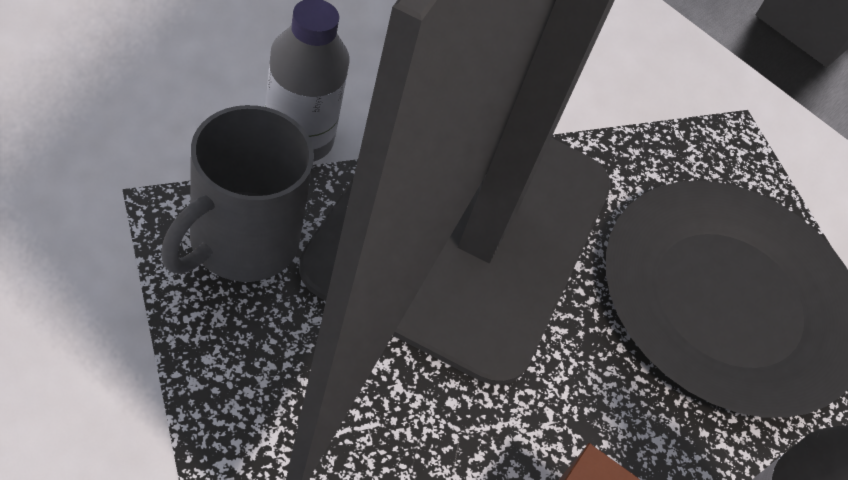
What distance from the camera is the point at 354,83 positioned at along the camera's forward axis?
2.592ft

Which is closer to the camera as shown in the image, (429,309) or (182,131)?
(429,309)

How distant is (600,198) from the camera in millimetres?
758

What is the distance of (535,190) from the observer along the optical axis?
75.0cm

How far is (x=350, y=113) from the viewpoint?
772 mm

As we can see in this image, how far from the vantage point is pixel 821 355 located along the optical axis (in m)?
0.715

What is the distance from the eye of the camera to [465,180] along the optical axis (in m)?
0.542

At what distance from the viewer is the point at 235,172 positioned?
68.4cm

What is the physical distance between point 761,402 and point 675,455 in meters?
0.073

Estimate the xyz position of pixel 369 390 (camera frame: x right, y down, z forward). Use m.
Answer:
(-0.035, 0.096, 0.642)

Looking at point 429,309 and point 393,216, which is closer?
point 393,216

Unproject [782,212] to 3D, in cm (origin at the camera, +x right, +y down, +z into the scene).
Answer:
(27.7, -2.1, 78.0)

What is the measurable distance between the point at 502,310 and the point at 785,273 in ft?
0.764

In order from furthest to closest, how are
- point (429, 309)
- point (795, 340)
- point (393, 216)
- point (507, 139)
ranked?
point (795, 340) → point (429, 309) → point (507, 139) → point (393, 216)

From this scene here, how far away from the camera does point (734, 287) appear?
0.743 metres

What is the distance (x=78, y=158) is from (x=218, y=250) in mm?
137

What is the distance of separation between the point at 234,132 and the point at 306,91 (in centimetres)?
5.8
